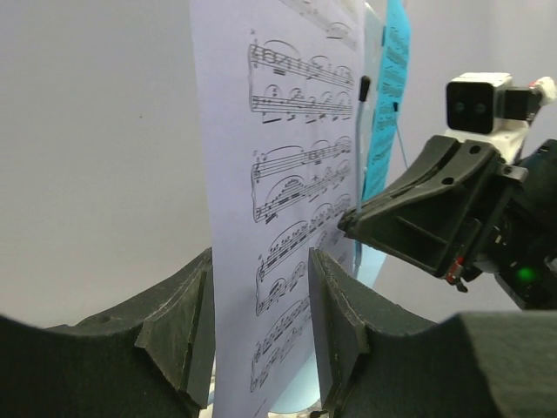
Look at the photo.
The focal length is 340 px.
Query: please estimate depth for the point at 177,120
Result: 63.9 cm
Query: Which is the more faraway one, the point at 459,261 or the point at 407,401?
Result: the point at 459,261
Query: Give the depth of the point at 422,62 relative to the camera.
Result: 75.5 cm
Query: Check whether the distance from the camera to the point at 488,285 is below 100 cm. True or false?
Result: true
